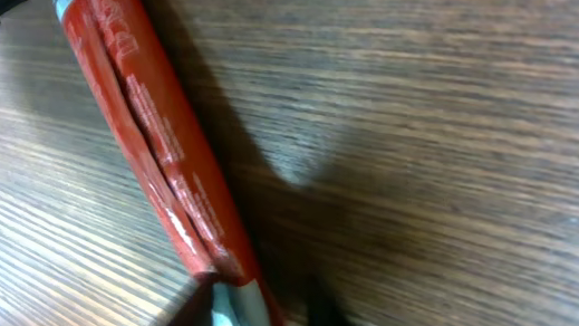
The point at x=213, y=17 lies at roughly 8.0 centimeters from the camera.
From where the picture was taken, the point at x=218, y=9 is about 7.9 centimeters away.
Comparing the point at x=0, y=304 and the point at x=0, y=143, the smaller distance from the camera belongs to the point at x=0, y=143.
